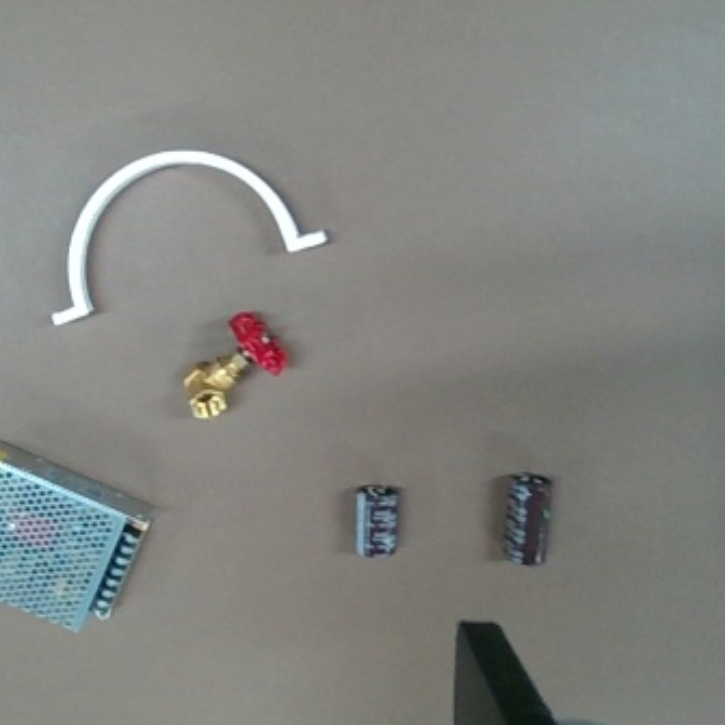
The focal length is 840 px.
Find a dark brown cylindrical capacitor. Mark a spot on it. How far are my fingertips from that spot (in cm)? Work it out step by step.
Where the fingertips would meet: at (207, 668), depth ≈ 16.4 cm
Dark brown cylindrical capacitor: at (529, 492), depth ≈ 59.7 cm
Forward = object depth − fingertip depth = 59.7 − 16.4 = 43.3 cm
Right of the fingertips ≈ 20.2 cm
Down from the fingertips ≈ 3.9 cm
Distance = √(forward² + right² + down²) = √(43.3² + 20.2² + 3.9²) = 47.9 cm
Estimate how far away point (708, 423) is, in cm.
61.7
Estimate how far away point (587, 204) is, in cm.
59.6
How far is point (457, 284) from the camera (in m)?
0.606
